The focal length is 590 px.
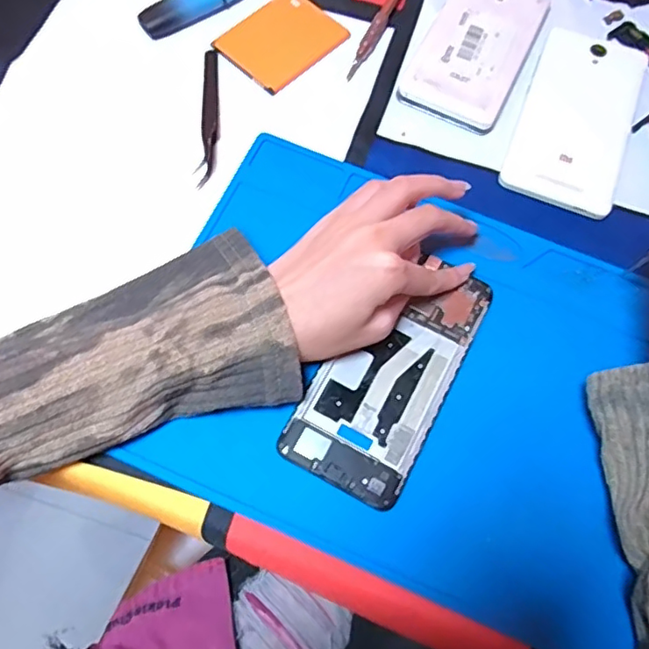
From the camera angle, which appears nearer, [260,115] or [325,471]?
[325,471]

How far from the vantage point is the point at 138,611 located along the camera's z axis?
457mm

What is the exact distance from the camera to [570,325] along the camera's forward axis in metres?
0.35

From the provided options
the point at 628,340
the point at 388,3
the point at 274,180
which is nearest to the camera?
the point at 628,340

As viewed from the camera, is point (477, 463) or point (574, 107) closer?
point (477, 463)

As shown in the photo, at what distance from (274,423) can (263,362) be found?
41 millimetres

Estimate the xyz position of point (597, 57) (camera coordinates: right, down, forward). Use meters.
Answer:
(0.200, -0.195, 0.430)

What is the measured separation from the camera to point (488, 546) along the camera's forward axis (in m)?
0.30

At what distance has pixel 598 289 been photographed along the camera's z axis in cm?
36.5

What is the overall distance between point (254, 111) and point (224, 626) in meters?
0.38

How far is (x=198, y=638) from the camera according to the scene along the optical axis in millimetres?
430

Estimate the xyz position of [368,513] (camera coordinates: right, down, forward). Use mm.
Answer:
(23, 100, 308)

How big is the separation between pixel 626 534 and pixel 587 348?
0.11m

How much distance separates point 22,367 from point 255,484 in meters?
0.13

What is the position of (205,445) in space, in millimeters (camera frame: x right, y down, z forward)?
(-66, 67, 323)

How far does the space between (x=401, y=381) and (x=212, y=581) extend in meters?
0.26

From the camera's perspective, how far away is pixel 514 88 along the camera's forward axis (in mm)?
415

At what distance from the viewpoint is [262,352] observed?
302mm

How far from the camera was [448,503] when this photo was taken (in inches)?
12.33

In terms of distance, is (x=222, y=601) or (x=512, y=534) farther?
(x=222, y=601)

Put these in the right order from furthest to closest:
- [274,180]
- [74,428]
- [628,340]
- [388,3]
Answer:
1. [388,3]
2. [274,180]
3. [628,340]
4. [74,428]

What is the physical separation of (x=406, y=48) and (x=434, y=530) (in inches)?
13.22

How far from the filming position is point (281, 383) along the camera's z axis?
30.8 centimetres
